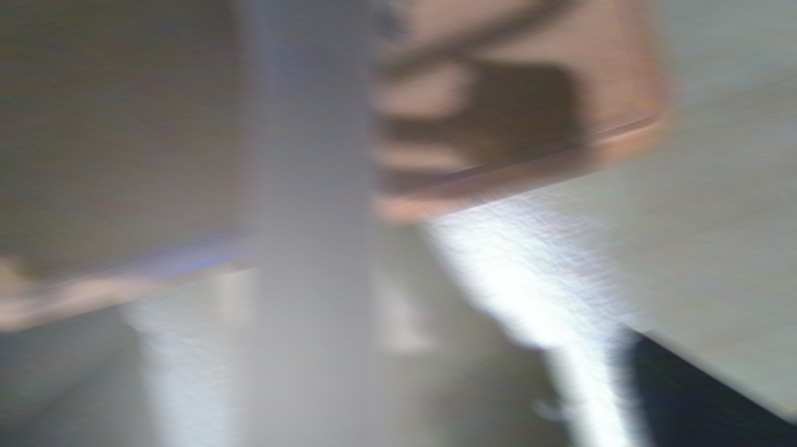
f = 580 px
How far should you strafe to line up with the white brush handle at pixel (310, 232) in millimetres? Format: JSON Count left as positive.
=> {"left_mm": 12}
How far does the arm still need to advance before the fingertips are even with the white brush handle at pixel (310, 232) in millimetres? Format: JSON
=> {"result_mm": 10}
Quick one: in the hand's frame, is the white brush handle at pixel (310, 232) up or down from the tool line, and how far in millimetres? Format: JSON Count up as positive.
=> {"up_mm": 18}
